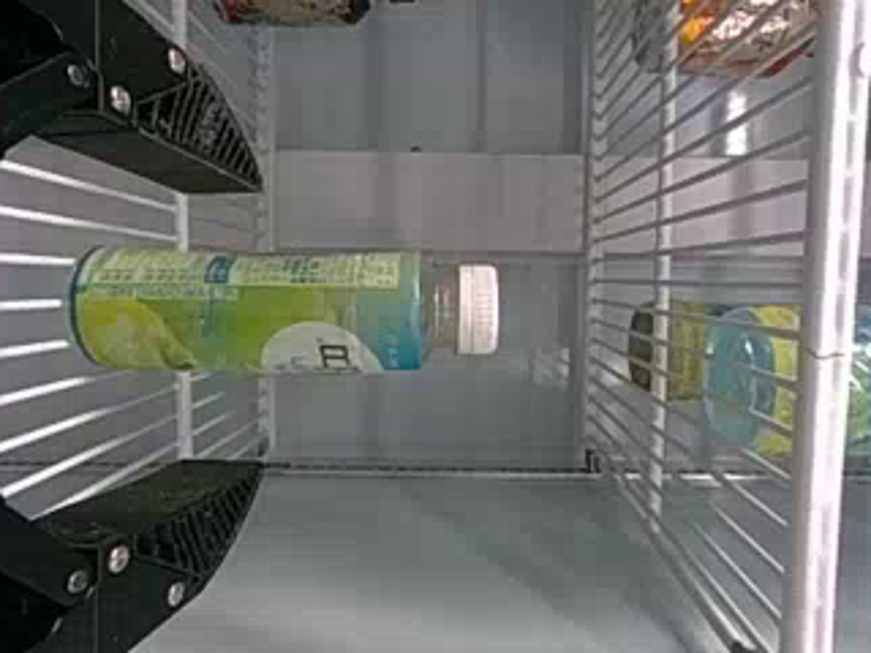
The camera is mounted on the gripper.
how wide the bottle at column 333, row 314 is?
5.2 cm
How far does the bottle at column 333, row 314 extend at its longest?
17.7 cm
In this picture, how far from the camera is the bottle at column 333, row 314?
24.3 cm
